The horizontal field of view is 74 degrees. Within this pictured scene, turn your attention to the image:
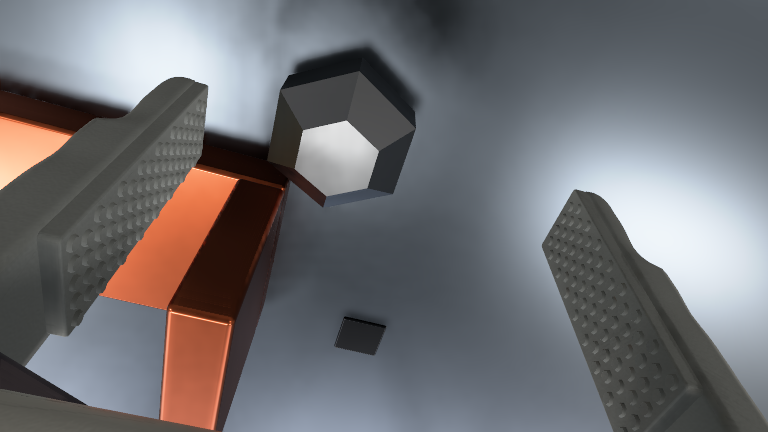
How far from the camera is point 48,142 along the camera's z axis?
0.183m

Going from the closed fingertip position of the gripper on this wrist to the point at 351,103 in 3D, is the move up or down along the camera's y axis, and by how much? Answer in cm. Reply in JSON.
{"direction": "up", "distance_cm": 2.4}

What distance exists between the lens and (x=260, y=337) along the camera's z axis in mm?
261

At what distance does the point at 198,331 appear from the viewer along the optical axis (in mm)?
135

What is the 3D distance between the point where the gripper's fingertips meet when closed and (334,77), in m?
0.045

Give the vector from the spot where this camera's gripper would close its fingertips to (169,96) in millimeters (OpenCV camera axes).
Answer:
(-52, -16, -26)

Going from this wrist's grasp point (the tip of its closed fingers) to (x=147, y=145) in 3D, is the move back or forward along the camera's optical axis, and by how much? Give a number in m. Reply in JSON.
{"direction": "back", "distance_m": 0.044}

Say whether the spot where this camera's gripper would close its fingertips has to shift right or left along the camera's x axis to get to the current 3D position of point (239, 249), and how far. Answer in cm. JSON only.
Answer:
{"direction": "left", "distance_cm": 4.6}

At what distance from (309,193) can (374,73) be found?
5.0cm

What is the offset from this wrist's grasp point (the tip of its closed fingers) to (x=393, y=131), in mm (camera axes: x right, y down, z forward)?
(2, -16, 28)

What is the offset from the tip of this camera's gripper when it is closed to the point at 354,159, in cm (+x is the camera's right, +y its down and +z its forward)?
(-1.2, -0.7, 2.7)

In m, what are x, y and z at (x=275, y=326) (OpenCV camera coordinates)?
(-0.055, 0.056, 0.256)

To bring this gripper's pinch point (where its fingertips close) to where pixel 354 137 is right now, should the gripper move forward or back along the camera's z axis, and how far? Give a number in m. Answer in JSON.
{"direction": "forward", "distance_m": 0.022}

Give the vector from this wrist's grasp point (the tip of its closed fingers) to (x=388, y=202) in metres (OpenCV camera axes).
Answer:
(0.000, 0.007, 0.068)

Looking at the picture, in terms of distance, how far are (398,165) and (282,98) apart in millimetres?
47

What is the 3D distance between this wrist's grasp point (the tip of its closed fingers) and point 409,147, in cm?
5.7

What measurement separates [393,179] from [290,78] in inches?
2.03

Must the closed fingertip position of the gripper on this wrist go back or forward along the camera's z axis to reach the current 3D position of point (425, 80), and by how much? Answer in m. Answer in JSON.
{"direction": "forward", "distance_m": 0.039}

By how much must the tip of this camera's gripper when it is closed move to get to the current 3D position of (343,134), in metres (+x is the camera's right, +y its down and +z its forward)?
(-0.015, -0.014, 0.022)

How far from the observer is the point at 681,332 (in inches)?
3.94
